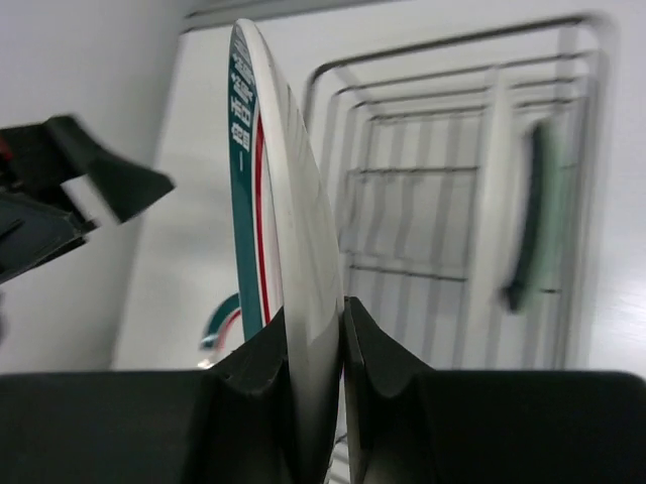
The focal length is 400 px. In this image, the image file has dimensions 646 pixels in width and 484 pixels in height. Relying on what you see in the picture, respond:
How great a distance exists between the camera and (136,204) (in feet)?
1.06

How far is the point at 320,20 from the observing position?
0.54 meters

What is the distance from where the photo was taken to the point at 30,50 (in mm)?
628

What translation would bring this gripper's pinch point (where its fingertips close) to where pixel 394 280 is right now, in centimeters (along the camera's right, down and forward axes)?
(7.3, 1.6, 28.7)

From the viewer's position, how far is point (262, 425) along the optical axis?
0.170ft

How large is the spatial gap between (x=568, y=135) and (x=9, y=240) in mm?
446

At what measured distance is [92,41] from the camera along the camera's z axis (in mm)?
693

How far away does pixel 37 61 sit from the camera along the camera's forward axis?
637 millimetres

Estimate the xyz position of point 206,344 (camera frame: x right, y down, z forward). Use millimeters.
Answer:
(-181, 143, 579)

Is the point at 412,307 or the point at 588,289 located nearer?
the point at 588,289

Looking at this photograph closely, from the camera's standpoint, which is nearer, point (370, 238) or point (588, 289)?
point (588, 289)

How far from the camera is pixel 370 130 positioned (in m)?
0.47

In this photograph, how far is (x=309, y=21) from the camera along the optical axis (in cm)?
54.6

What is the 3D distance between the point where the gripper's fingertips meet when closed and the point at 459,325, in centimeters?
28.5

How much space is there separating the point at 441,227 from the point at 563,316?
0.14 m

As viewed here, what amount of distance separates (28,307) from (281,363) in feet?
2.67

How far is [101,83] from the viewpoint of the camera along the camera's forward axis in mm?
718

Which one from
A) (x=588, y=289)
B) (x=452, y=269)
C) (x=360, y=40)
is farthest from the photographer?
(x=360, y=40)

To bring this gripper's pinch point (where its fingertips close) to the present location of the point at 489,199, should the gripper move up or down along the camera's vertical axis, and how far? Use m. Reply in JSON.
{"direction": "up", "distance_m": 0.068}

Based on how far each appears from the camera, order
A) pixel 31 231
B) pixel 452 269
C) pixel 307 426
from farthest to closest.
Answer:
1. pixel 452 269
2. pixel 31 231
3. pixel 307 426

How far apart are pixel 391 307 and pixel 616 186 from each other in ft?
0.77

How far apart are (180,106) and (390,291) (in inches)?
19.86

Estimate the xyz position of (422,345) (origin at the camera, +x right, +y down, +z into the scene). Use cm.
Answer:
(9.5, 10.2, 41.2)

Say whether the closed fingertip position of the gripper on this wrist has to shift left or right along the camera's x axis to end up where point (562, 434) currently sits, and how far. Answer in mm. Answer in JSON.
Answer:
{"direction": "right", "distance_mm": 21}

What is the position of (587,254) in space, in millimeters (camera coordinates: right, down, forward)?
(225, 7, 343)

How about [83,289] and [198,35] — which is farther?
[83,289]

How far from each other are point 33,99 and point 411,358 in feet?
2.61
